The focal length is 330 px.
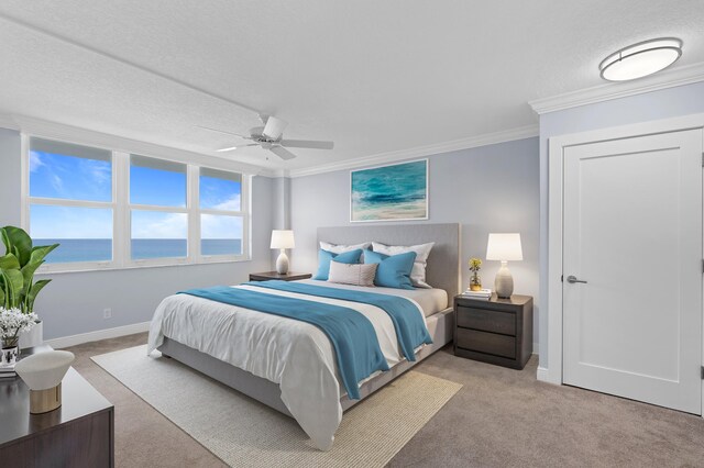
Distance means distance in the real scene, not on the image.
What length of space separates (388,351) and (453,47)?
225 cm

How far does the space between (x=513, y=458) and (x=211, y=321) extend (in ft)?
7.79

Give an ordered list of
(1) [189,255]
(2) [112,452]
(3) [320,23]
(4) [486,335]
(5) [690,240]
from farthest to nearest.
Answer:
(1) [189,255], (4) [486,335], (5) [690,240], (3) [320,23], (2) [112,452]

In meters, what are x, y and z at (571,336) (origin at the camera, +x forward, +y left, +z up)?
(2.87, -1.90, -0.89)

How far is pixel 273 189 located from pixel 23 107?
347cm

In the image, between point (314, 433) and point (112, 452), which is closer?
point (112, 452)

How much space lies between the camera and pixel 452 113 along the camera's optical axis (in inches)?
131

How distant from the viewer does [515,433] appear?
85.8 inches

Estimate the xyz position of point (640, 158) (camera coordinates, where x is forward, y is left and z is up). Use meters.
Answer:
(2.60, -2.26, 0.59)

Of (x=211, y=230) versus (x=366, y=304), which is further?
(x=211, y=230)

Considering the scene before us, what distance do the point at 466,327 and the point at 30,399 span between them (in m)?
3.34

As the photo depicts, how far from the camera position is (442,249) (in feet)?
13.9

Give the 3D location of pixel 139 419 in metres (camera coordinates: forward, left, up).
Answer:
(2.35, 1.51, -1.31)

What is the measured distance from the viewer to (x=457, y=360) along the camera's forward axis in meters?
3.47

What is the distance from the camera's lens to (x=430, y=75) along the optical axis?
2529mm

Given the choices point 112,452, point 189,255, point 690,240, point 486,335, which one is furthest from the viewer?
point 189,255

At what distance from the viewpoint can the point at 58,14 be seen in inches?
72.7

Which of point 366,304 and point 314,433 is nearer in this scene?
point 314,433

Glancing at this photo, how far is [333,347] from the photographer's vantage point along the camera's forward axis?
224 cm

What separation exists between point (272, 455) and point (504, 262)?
2.83 meters

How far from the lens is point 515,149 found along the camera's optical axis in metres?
3.83

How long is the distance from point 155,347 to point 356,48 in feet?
10.9

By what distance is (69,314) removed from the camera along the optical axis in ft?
12.6
